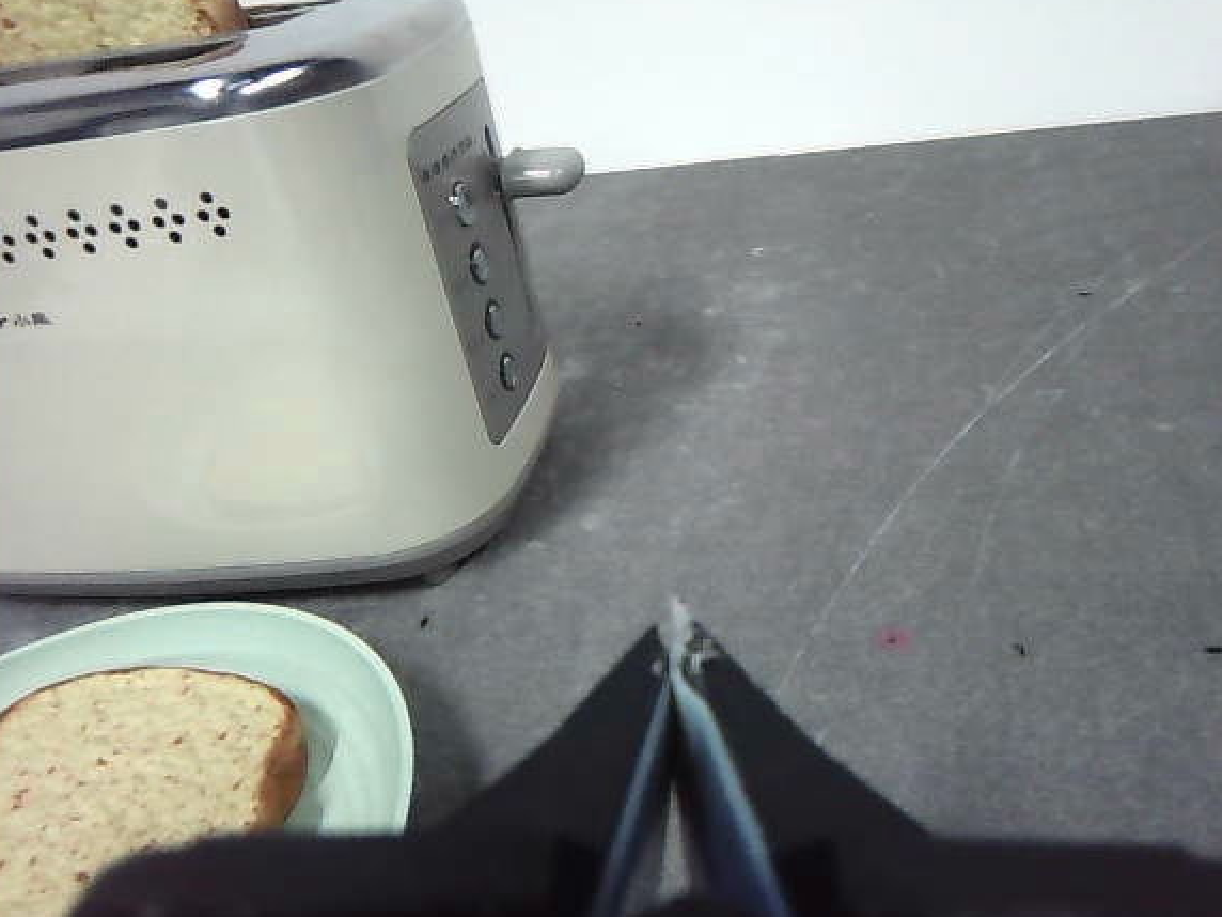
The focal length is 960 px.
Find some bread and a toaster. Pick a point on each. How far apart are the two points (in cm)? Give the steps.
Bread: pixel (107, 766), depth ≈ 27.3 cm
Toaster: pixel (268, 370), depth ≈ 29.7 cm
Gap in the image plane ≈ 11.9 cm
Depth gap = 29.7 − 27.3 = 2.4 cm
Total distance = √(gap in the image plane² + depth gap²) = √(11.9² + 2.4²) = 12.1 cm
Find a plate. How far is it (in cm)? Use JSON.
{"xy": [340, 685], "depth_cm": 29.9}
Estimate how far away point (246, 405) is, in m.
0.30
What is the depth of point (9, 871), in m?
0.24
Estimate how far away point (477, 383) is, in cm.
33.5
